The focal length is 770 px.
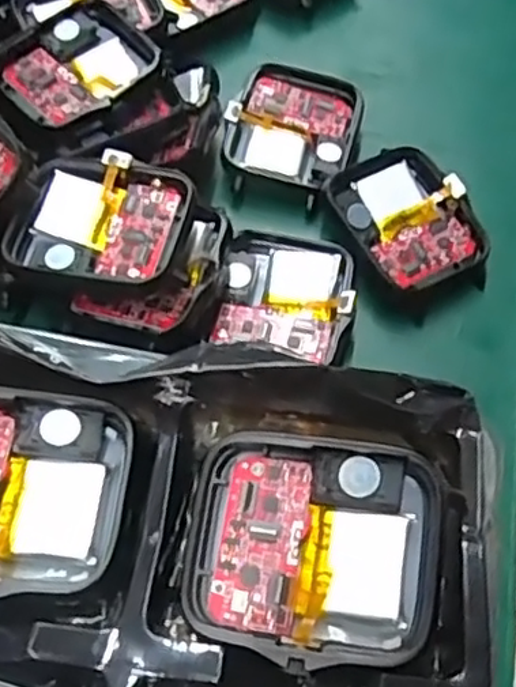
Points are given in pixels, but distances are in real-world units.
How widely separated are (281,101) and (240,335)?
8.2 centimetres

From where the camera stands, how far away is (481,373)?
206 mm

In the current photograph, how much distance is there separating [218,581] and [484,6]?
238 millimetres

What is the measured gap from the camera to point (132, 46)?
23.2cm

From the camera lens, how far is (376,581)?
129mm

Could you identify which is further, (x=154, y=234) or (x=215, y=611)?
(x=154, y=234)

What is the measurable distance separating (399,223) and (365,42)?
0.083 meters

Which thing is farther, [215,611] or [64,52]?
[64,52]

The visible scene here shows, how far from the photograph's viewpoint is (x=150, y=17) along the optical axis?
24.8cm

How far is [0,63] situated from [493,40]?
16.3 cm

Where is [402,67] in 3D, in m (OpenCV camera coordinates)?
(0.048, -0.092, 0.264)

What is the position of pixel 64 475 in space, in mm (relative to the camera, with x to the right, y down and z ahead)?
(-35, 24, 141)

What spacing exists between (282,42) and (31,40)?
0.084 m

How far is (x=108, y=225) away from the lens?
0.643ft

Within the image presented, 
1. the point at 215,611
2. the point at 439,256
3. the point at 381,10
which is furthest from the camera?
the point at 381,10

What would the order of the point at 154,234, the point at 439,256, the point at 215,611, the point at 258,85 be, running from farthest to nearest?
the point at 258,85, the point at 439,256, the point at 154,234, the point at 215,611

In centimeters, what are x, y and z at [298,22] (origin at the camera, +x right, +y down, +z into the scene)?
(1.4, -10.9, 27.2)

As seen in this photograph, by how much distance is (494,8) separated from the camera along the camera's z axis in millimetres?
282

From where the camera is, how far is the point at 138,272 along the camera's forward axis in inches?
7.37

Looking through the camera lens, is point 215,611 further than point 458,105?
No

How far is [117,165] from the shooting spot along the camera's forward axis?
0.658 ft

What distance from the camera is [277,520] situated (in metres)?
0.134
